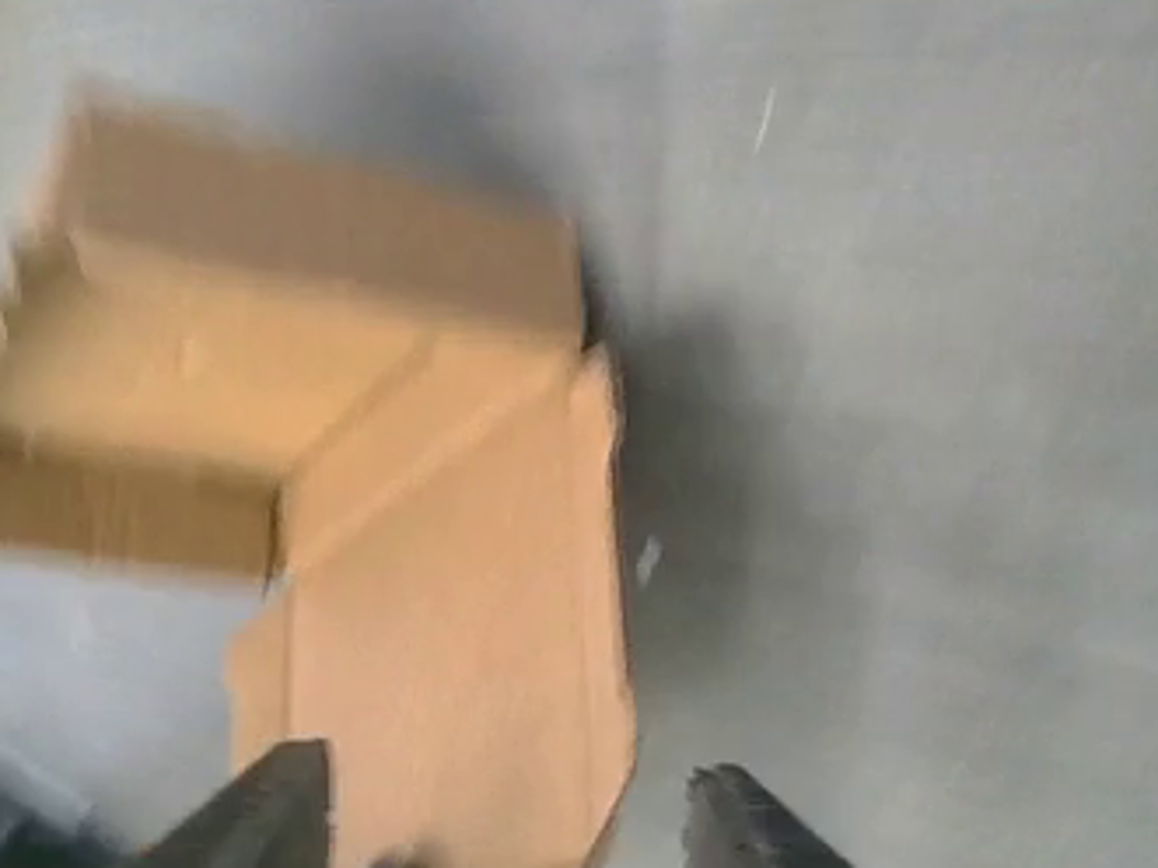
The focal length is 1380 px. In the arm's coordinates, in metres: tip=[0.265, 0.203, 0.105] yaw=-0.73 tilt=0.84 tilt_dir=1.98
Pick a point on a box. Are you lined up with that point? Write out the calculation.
Box: at (295, 372)
Where the gripper would land if lowered straight down: (939, 521)
Error right in the image ≈ -0.132 m
Error up in the image ≈ -0.010 m (measured in the arm's xy plane; from this camera angle, the point appears above the landing spot)
Image right, in the arm's axes = (cos(yaw), sin(yaw)) = (cos(-0.73), sin(-0.73)) = (0.745, -0.667)
Image up, in the arm's axes = (-sin(yaw), cos(yaw)) = (0.667, 0.745)
Move = error right × image right + error up × image up = -0.132 × (0.745, -0.667) + (-0.010) × (0.667, 0.745) = (-0.105, 0.081) m
New position = tip + move = (0.265, 0.203) + (-0.105, 0.081) = (0.160, 0.284) m
Length of the move = √((-0.105)² + 0.081²) = 0.133 m
Lined up (within 0.02 m)? 0.133 ≥ 0.02, so no
